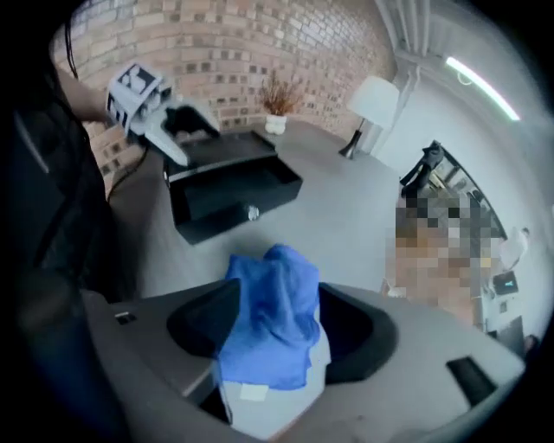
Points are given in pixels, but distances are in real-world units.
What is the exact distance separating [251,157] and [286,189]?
0.106 meters

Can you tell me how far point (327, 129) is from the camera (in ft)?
4.383

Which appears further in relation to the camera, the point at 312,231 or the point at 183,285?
the point at 312,231

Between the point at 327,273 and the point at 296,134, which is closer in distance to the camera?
the point at 327,273

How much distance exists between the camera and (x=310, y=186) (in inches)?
13.85

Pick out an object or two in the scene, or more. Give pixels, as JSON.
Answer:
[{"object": "cloth", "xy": [272, 316]}]

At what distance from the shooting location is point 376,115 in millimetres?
336

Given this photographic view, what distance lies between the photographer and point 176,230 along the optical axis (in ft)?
0.698

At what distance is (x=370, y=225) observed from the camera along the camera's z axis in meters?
0.300

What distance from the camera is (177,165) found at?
0.164 m

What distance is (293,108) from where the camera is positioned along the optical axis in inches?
18.55

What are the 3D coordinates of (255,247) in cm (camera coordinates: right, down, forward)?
(-3.9, 4.9, 22.3)

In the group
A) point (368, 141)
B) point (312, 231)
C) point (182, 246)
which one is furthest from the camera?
point (368, 141)

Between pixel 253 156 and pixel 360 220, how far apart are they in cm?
30.4

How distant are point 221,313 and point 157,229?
0.252m

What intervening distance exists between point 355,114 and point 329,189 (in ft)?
7.136

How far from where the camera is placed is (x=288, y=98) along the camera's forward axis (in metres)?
0.429

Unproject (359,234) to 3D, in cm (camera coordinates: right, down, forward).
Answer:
(19.2, 3.4, 27.7)
